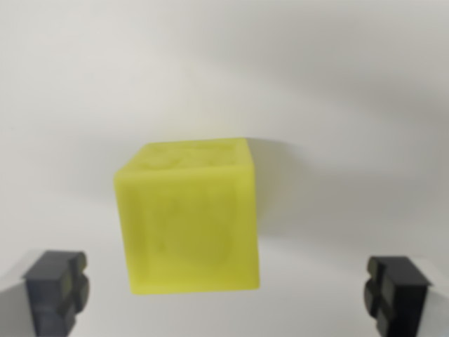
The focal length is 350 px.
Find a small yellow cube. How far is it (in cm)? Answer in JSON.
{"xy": [186, 196], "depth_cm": 14.1}
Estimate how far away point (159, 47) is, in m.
0.171
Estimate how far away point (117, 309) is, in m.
0.212
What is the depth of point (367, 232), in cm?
19.9
